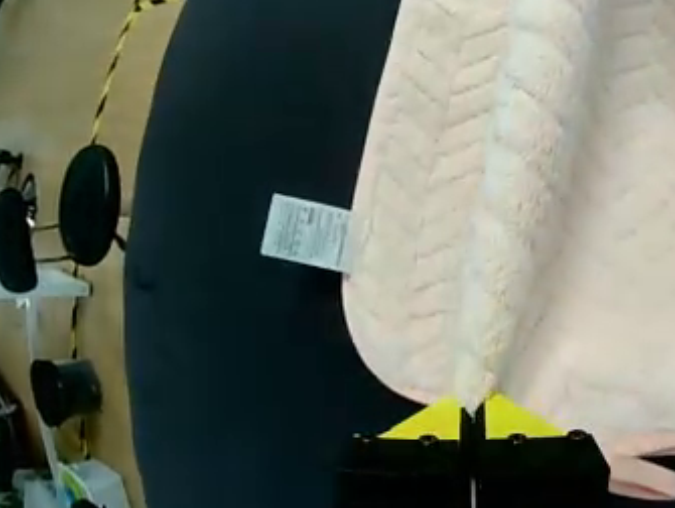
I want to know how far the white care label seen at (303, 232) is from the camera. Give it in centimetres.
21.8

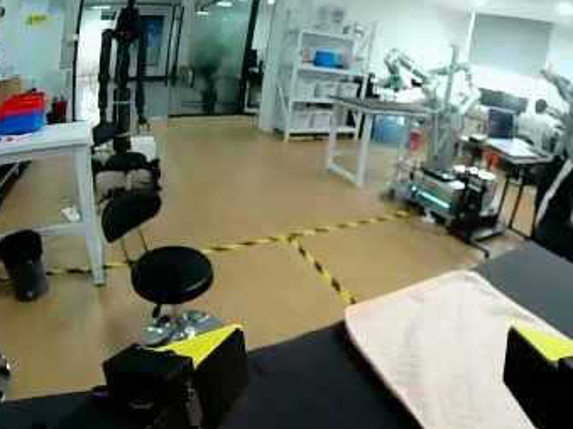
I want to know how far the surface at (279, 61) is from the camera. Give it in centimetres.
371.4

